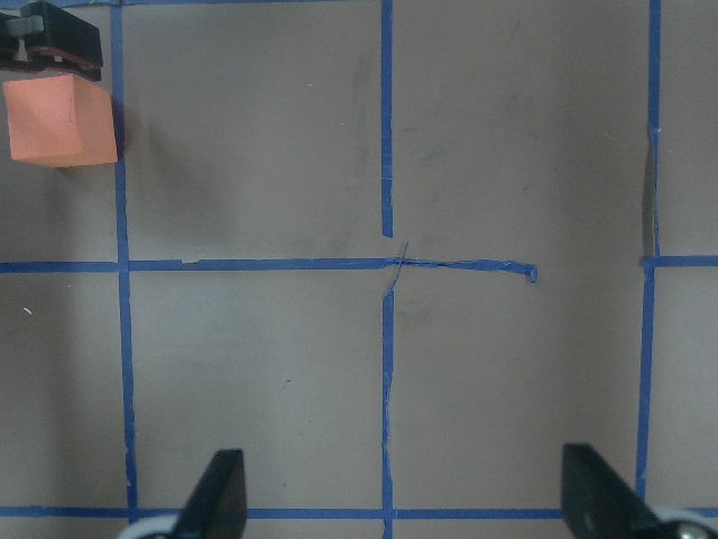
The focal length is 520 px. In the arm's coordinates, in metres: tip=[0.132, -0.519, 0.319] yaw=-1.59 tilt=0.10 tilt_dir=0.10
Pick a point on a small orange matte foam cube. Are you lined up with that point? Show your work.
Small orange matte foam cube: pixel (61, 124)
Going straight down, the gripper lands at: (382, 330)
Offset right in the picture ≈ -0.253 m
Offset up in the picture ≈ 0.178 m
Picture right, in the arm's axes = (cos(yaw), sin(yaw)) = (cos(-1.59), sin(-1.59)) = (-0.019, -1.000)
Picture up, in the arm's axes = (-sin(yaw), cos(yaw)) = (1.000, -0.019)
Move = offset right × picture right + offset up × picture up = -0.253 × (-0.019, -1.000) + 0.178 × (1.000, -0.019) = (0.183, 0.250) m
Target = tip + move = (0.132, -0.519) + (0.183, 0.250) = (0.315, -0.269) m
Length of the move = √(0.183² + 0.250²) = 0.310 m
Lined up (within 0.02 m)? 0.310 ≥ 0.02, so no
